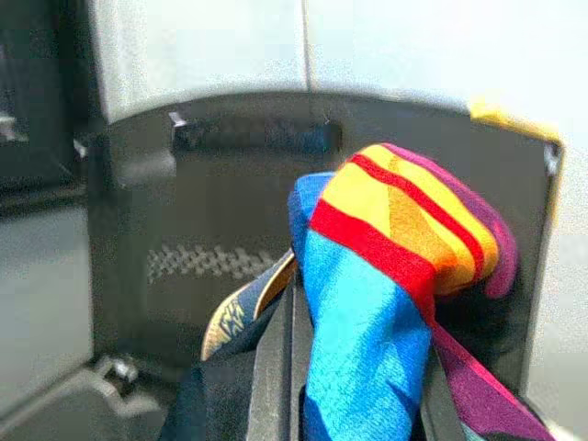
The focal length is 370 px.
If I'm looking through this camera, how far away is pixel column 189, row 240?
Answer:
375 mm
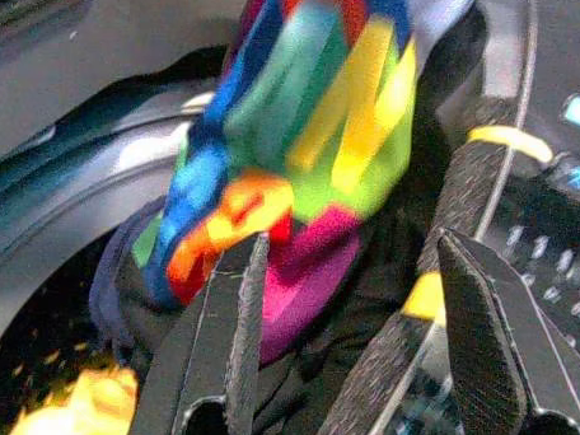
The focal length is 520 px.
If I'm looking through this camera, how far away is pixel column 452, row 318?
Answer:
98 mm
